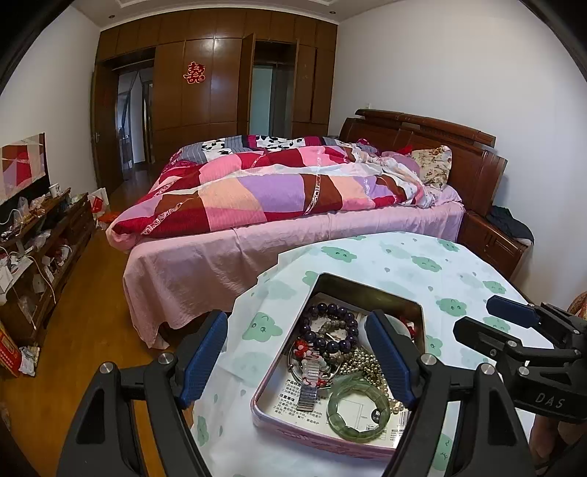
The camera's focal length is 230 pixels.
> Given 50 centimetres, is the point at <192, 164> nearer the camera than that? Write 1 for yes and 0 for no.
0
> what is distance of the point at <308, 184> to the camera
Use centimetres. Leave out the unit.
89.7
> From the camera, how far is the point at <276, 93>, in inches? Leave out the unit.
119.6
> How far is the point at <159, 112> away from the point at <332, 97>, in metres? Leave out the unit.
2.548
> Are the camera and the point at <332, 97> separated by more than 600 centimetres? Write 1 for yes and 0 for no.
0
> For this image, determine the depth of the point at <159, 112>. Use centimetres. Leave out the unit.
211.6
